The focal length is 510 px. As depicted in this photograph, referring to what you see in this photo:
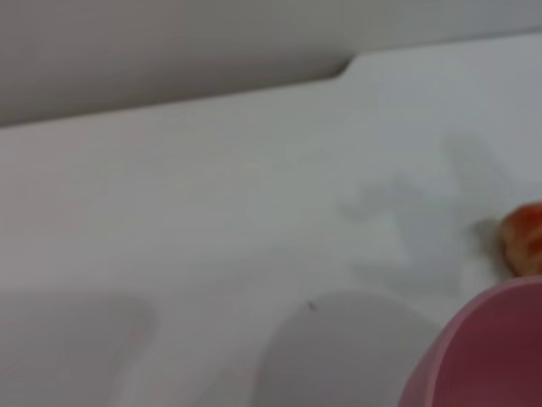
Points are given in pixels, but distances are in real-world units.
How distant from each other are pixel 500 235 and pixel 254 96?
0.209 meters

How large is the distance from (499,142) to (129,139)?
0.319 m

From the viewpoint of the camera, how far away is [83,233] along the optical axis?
0.278 meters

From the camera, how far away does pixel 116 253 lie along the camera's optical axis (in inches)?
10.93

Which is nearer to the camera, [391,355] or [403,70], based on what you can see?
[391,355]

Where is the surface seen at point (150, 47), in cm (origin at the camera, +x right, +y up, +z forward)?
(-7.1, 9.8, 32.1)

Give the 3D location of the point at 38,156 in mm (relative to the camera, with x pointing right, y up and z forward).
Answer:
(-129, 28, 296)

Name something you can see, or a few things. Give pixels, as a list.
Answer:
- bowl [483, 357]

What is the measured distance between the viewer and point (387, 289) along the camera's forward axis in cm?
32.7

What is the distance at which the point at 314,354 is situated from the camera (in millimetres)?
283

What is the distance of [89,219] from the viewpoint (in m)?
0.284

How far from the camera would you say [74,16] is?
0.275 meters

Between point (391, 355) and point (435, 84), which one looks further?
point (435, 84)

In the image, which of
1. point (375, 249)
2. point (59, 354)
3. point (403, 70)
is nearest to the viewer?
point (59, 354)

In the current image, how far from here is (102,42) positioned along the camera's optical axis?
0.985 feet

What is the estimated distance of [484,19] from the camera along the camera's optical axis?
48.8cm

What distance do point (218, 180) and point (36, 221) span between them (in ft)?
0.359

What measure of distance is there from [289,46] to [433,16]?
14.0cm
